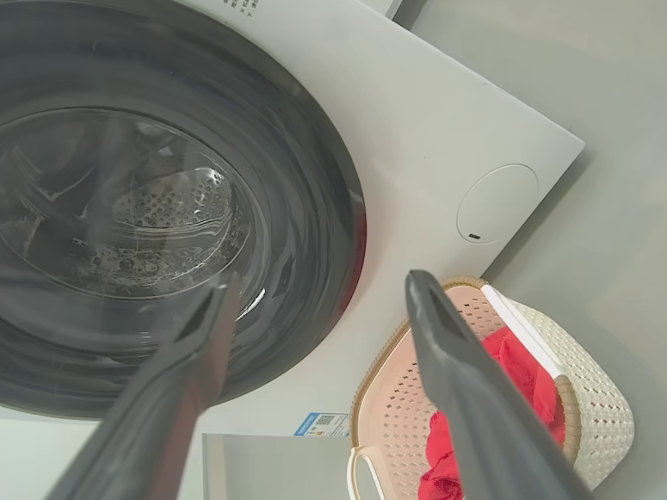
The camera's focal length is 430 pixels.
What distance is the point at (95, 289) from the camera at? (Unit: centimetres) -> About 49.2 cm from the camera.
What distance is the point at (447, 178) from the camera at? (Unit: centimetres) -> About 47.9 cm from the camera.
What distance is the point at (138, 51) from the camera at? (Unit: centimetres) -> About 32.2 cm from the camera.
